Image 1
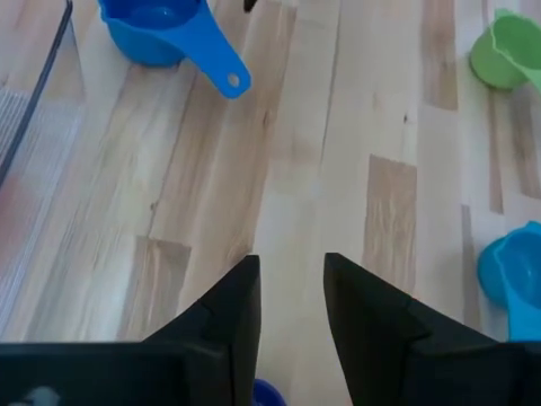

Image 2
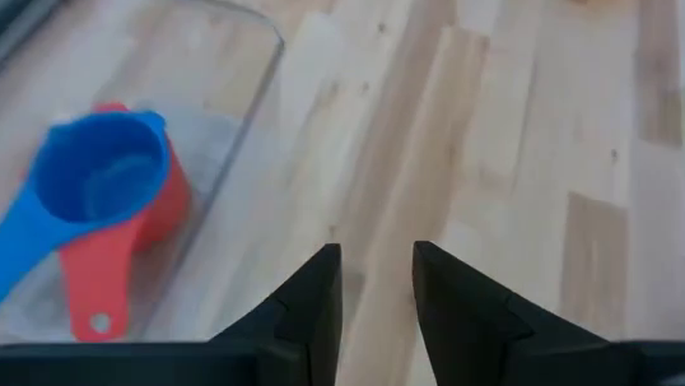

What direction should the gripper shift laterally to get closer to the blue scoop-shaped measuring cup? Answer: Left.
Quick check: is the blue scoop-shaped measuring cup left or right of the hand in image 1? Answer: Right.
